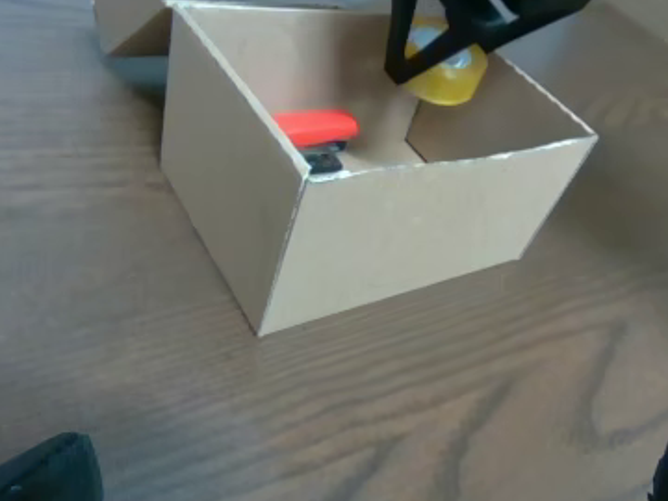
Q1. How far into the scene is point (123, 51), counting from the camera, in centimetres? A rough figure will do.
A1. 37 centimetres, roughly.

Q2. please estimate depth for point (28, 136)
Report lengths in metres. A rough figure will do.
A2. Depth: 0.35 metres.

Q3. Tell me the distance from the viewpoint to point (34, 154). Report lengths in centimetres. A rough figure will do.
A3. Its depth is about 34 centimetres.

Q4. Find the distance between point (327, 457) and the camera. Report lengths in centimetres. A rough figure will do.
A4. About 26 centimetres.

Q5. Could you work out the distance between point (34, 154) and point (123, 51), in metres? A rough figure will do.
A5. It comes to 0.08 metres.

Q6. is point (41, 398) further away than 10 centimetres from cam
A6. yep

